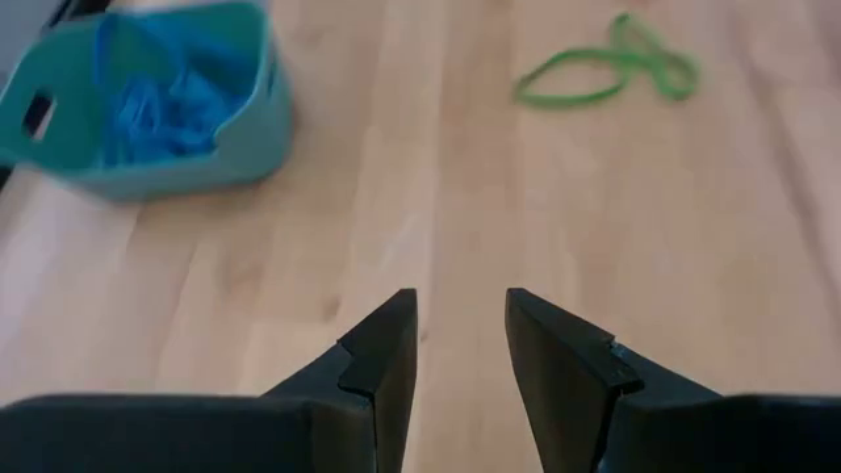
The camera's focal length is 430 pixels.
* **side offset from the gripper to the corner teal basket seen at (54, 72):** left by 24.1 cm
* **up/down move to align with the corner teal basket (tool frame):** up by 6.4 cm
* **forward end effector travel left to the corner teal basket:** 18.5 cm
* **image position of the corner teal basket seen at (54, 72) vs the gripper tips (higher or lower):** higher
